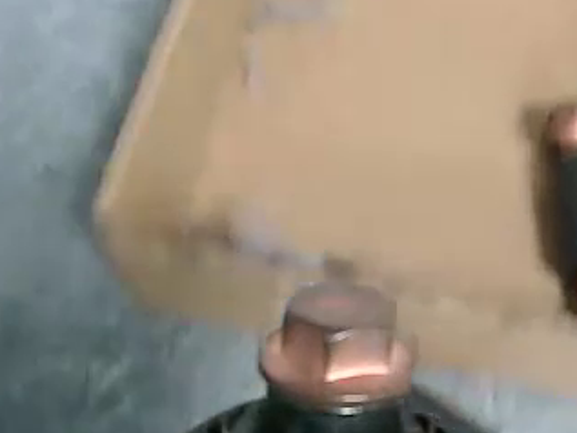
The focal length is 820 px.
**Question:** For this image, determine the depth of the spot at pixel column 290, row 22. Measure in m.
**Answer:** Around 0.281 m.

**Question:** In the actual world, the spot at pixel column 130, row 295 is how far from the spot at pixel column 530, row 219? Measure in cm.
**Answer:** Around 12.0 cm.

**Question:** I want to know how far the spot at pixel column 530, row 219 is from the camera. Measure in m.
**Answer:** Around 0.243 m.

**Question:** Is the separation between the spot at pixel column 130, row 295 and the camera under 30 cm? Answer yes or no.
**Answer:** Yes.

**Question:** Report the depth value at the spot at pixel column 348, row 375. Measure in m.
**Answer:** Around 0.106 m.

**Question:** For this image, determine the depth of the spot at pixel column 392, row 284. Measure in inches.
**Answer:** Around 9.2 in.

